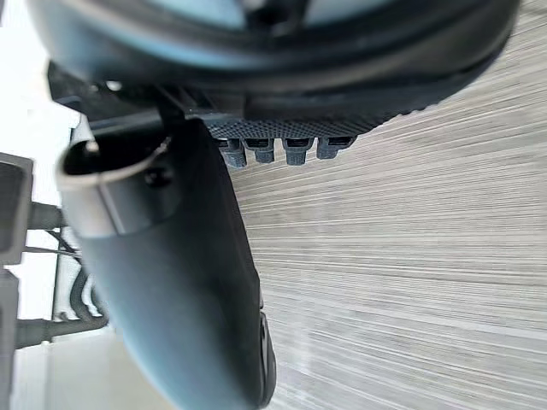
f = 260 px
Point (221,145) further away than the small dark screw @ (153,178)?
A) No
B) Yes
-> B) Yes
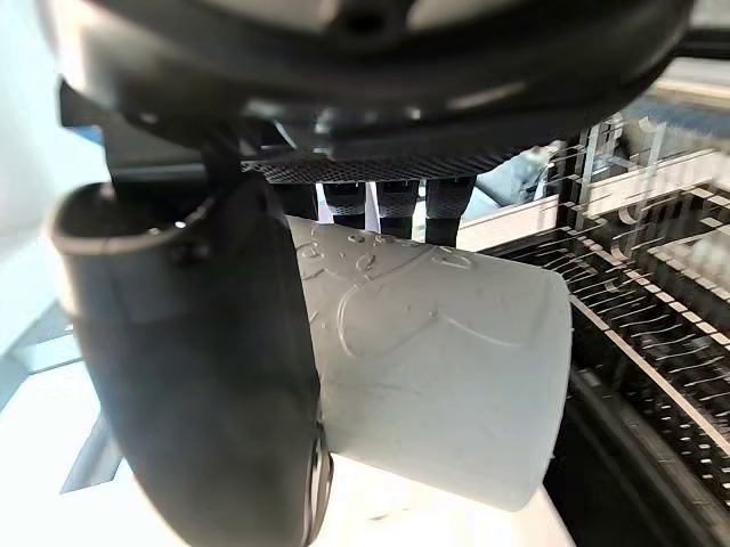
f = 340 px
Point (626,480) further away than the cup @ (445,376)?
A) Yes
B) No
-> A) Yes
